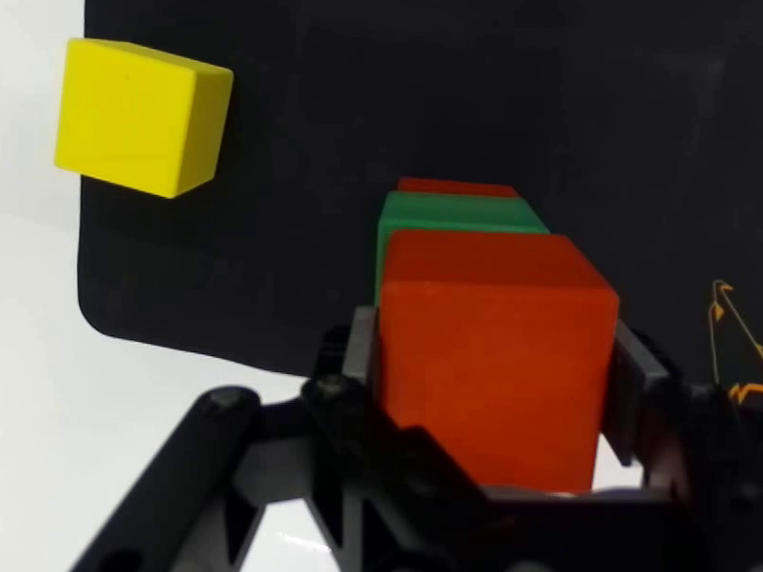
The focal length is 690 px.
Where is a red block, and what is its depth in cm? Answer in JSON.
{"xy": [499, 302], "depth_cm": 14.9}
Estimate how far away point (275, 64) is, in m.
0.293
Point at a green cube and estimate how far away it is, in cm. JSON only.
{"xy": [415, 211], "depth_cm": 22.0}
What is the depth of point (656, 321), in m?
0.311
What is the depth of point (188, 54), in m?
0.296
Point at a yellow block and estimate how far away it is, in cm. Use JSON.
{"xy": [144, 96], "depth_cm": 25.0}
